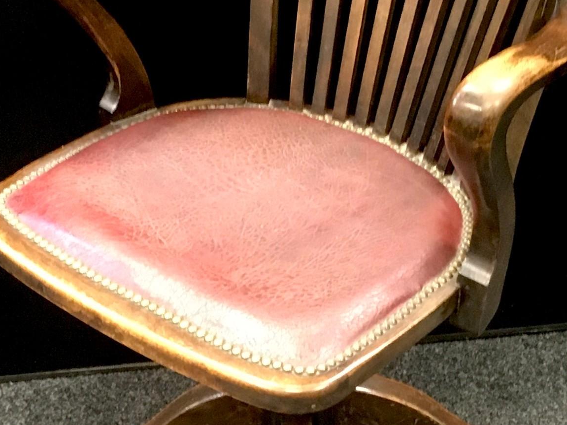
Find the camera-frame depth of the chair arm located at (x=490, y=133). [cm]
About 117.5 cm.
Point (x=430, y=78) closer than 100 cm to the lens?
No.
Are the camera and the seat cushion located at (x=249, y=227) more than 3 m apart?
No.
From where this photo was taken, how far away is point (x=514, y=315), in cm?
189.7 cm from the camera.
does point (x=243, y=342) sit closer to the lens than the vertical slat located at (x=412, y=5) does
Yes.
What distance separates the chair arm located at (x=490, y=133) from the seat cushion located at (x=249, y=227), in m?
Best guess: 0.254 m.
